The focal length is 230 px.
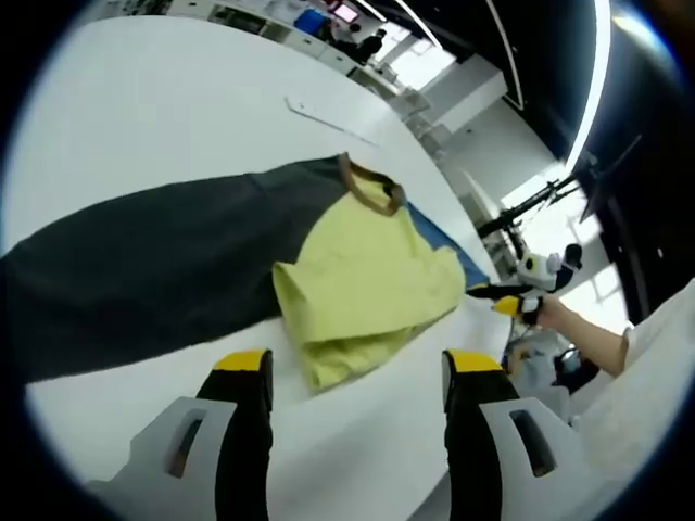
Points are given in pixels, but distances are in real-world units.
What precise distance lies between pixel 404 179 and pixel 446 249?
0.673 feet

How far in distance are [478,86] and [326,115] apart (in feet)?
13.993

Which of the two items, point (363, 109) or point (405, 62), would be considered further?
point (405, 62)

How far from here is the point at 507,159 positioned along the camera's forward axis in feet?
11.788

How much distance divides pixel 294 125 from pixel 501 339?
64.8 cm

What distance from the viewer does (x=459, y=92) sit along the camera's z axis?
3.097 meters

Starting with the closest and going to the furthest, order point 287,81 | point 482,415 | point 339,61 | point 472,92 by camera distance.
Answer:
point 482,415
point 287,81
point 339,61
point 472,92

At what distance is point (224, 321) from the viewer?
12.5cm

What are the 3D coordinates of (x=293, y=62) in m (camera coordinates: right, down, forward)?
(-0.191, -0.586, 0.498)

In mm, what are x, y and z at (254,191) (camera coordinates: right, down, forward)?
(-93, -58, 190)

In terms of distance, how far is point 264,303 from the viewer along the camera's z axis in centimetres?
15.2

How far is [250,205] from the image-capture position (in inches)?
7.03

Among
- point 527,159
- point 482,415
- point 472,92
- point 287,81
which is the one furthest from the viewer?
point 527,159

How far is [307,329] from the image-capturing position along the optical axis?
4.94 inches

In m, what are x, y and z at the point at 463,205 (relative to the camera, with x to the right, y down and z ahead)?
(1.085, -0.504, 2.137)

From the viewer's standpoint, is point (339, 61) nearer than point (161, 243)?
No

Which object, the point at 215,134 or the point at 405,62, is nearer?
the point at 215,134

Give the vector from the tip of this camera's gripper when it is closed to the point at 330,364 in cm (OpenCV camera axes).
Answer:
(-1.5, 2.5, 2.1)

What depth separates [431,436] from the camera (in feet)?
0.609

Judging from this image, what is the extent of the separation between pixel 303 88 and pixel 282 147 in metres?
0.288

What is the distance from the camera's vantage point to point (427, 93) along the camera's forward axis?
3516 millimetres

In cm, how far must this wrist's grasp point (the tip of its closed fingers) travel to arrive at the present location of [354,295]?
4.4

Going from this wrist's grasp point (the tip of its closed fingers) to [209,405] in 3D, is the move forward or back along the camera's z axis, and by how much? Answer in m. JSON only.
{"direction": "back", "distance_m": 0.071}

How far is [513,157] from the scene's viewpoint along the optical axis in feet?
11.532

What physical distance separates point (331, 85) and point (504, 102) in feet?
16.766

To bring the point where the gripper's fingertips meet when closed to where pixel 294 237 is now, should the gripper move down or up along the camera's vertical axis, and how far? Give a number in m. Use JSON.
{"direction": "up", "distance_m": 0.066}

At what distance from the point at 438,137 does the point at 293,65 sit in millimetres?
3478
